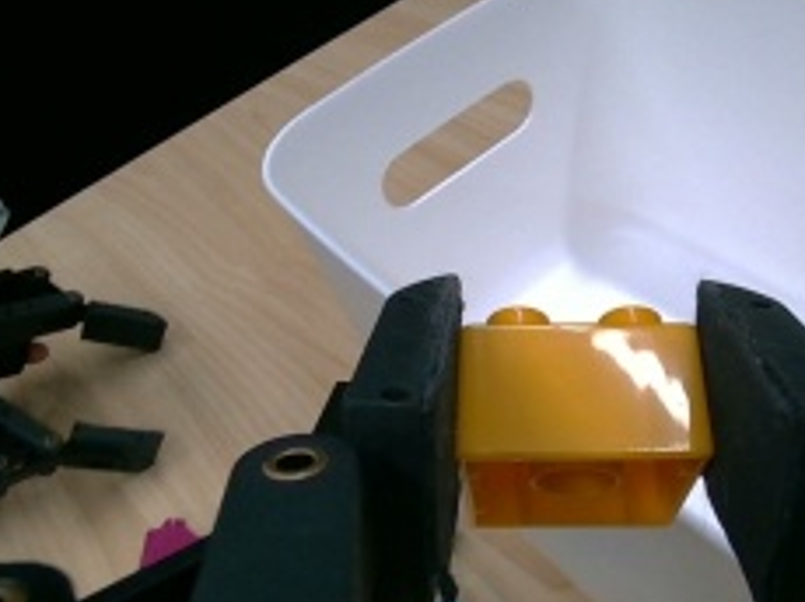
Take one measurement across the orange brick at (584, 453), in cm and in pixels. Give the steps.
Actual size ≈ 2.7 cm
Opposite edges: (584, 327), (584, 526)
Size in the image = 526 - 327 = 199 px
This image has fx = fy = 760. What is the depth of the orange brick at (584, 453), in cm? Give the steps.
Depth = focal length · actual size / size in the image = 760 · 2.7 / 199 = 10.3 cm
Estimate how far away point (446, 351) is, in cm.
8.8
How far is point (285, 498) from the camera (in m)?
0.07
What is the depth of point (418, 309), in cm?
9.5
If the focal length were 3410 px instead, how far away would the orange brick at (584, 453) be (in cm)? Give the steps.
Depth = focal length · actual size / size in the image = 3410 · 2.7 / 199 = 46.3 cm
